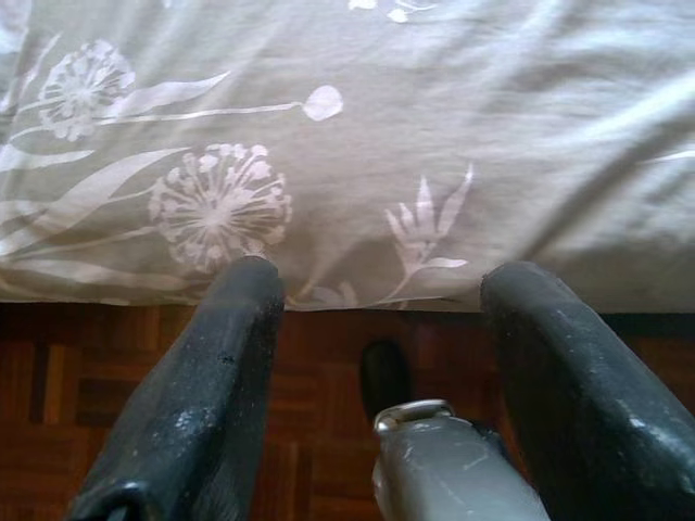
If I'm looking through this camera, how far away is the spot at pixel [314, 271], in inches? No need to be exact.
11 inches.
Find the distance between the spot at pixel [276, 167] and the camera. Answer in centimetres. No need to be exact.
25 centimetres.
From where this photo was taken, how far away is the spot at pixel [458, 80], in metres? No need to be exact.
0.24 metres.
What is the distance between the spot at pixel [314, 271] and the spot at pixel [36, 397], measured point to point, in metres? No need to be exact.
0.77 metres.
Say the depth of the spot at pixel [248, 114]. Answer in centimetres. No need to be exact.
25 centimetres.
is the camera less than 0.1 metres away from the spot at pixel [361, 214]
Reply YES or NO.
NO.
